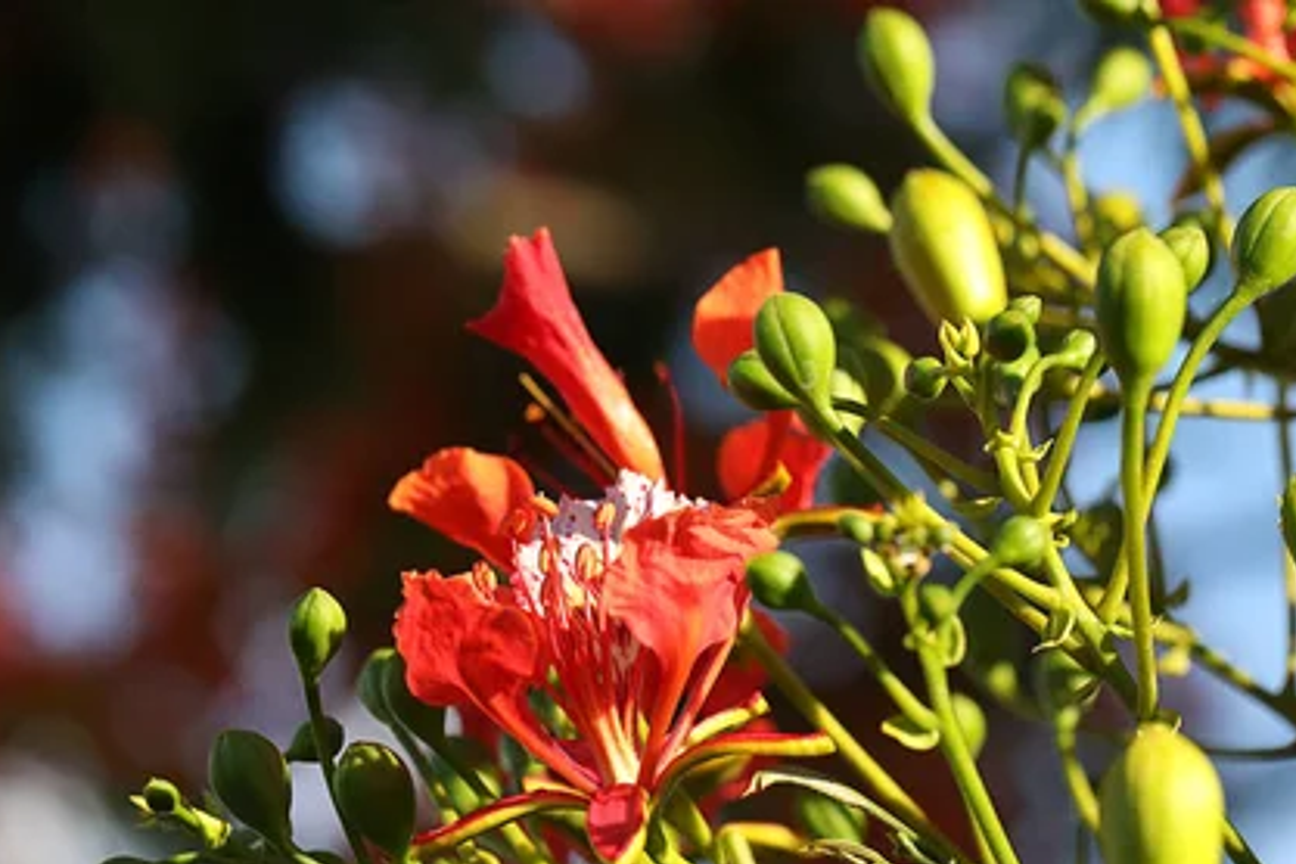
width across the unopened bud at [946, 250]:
0.5 inches
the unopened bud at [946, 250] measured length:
0.8 inches
